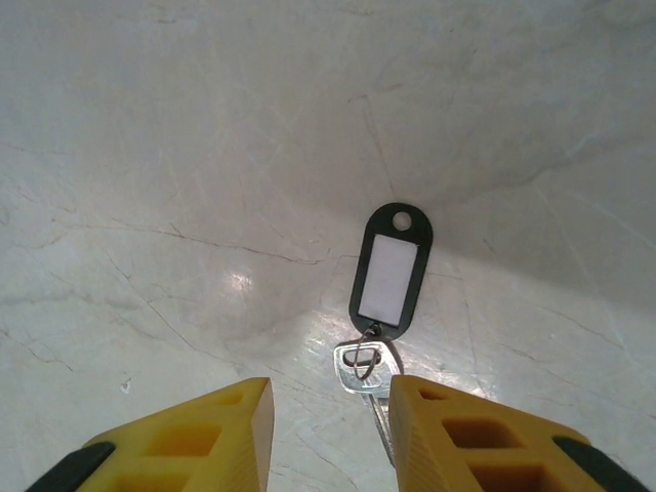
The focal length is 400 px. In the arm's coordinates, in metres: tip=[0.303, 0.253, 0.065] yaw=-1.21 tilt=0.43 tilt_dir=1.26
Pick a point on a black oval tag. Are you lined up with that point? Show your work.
Black oval tag: at (390, 271)
Where the gripper would land: (379, 318)
Gap right in the image ≈ 0.004 m
Gap up in the image ≈ 0.018 m
Image right, in the arm's axes = (cos(yaw), sin(yaw)) = (cos(-1.21), sin(-1.21)) = (0.353, -0.936)
Image up, in the arm's axes = (-sin(yaw), cos(yaw)) = (0.936, 0.353)
Move = gap right * image right + gap up * image up = 0.004 * (0.353, -0.936) + 0.018 * (0.936, 0.353) = (0.018, 0.003) m
Goal = tip + move = (0.303, 0.253) + (0.018, 0.003) = (0.321, 0.256) m
Length of the move = sqrt(0.018^2 + 0.003^2) = 0.018 m
Lined up (within 0.02 m)? 0.018 < 0.02, so yes
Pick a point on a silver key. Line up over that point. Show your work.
Silver key: at (368, 367)
Where the gripper would land: (379, 318)
Gap right in the image ≈ -0.003 m
Gap up in the image ≈ -0.020 m
Image right, in the arm's axes = (cos(yaw), sin(yaw)) = (cos(-1.21), sin(-1.21)) = (0.353, -0.936)
Image up, in the arm's axes = (-sin(yaw), cos(yaw)) = (0.936, 0.353)
Move = gap right * image right + gap up * image up = -0.003 * (0.353, -0.936) + (-0.020) * (0.936, 0.353) = (-0.020, -0.004) m
Goal = tip + move = (0.303, 0.253) + (-0.020, -0.004) = (0.283, 0.249) m
Length of the move = sqrt((-0.020)^2 + (-0.004)^2) = 0.02040 m
Already lined up (within 0.02 m)? 0.02040 >= 0.02, so no
